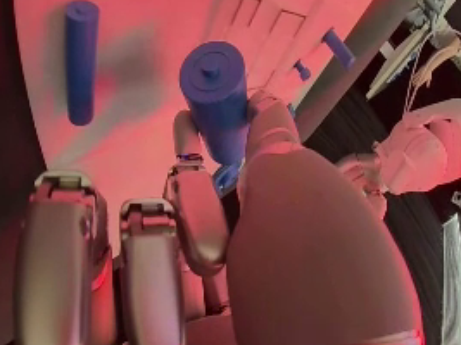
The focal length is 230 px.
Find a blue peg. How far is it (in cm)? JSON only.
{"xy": [82, 62], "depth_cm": 8.1}
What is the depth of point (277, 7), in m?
0.144
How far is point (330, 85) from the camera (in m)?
0.519
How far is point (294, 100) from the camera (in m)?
0.383
